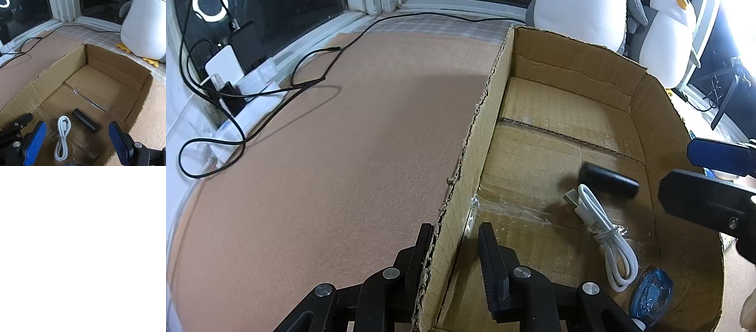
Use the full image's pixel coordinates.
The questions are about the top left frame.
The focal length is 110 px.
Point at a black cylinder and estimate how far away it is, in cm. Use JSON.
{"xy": [85, 120], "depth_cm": 18.3}
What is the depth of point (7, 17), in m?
0.314
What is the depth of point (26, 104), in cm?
19.3
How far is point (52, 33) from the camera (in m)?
0.420
